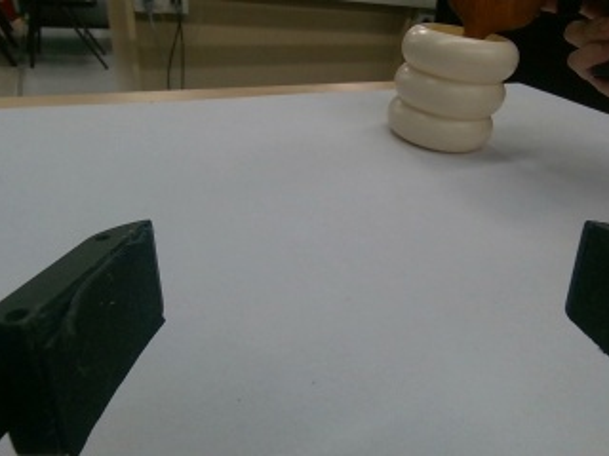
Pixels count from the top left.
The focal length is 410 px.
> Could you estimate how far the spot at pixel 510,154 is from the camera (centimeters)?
The depth is 40.4 cm.
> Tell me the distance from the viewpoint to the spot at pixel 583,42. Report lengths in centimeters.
Looks like 32.9 cm.
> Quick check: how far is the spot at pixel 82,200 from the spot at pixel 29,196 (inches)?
Approximately 1.2 in.
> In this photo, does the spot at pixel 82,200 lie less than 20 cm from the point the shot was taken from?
no
